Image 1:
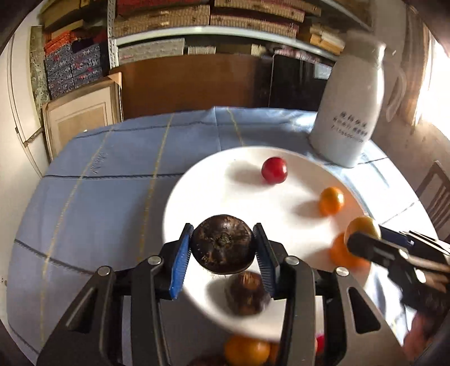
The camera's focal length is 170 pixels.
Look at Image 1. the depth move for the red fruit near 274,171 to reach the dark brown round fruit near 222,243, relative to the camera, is closer
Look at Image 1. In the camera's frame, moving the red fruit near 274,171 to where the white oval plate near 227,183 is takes 6.4 centimetres left, 1.7 centimetres down and 1.1 centimetres forward.
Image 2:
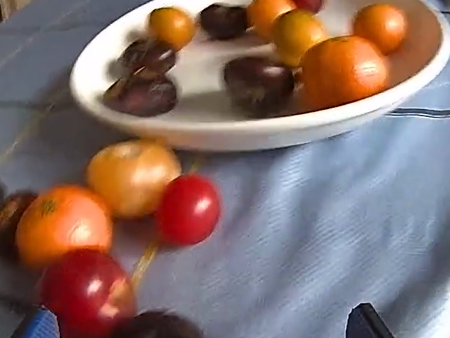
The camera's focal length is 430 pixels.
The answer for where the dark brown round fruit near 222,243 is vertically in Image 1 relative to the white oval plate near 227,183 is down.
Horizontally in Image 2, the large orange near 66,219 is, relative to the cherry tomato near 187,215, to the left.
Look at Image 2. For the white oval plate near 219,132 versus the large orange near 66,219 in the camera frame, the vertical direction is up.
